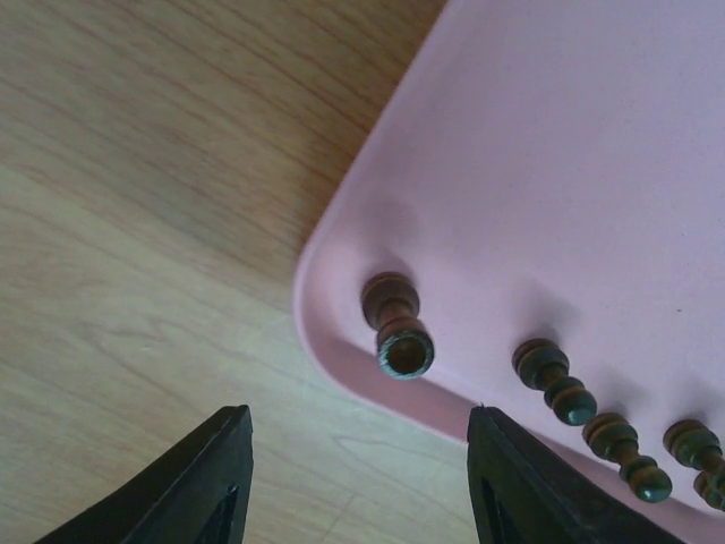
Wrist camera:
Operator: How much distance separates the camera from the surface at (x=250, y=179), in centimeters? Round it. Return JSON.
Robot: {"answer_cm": 12}
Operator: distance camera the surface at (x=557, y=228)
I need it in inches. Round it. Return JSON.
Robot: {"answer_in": 5}
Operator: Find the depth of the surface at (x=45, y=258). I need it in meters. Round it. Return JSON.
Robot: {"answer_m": 0.12}
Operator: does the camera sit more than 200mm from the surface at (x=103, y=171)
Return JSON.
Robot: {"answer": false}
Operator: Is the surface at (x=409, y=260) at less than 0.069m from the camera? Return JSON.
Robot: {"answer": false}
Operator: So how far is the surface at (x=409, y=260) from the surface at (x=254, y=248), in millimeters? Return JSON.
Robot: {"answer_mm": 43}
